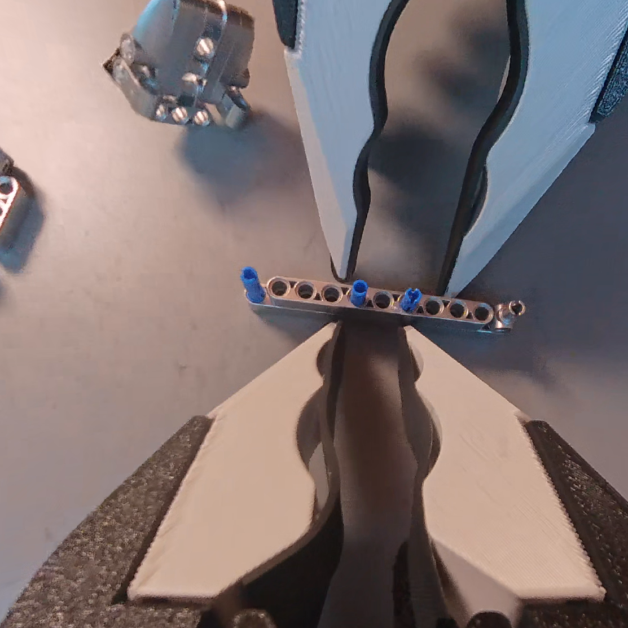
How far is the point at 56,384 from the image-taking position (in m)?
0.153

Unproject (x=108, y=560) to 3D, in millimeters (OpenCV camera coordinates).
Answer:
(-30, 37, 68)

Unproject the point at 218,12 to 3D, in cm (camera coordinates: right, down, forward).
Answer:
(-2.5, -8.4, 15.0)

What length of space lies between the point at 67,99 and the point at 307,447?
0.159m

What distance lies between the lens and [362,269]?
0.163 m

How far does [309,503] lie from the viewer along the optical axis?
7.4cm

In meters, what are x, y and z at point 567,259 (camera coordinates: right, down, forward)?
(0.096, -0.019, 0.163)

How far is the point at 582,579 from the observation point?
55 millimetres

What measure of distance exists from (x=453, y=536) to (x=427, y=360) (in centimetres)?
5.4

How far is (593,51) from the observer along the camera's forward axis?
0.103 metres

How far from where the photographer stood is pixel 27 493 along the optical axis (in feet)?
0.467

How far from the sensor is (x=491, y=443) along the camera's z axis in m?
0.083

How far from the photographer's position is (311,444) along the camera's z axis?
96mm

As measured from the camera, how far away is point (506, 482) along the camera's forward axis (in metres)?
0.074
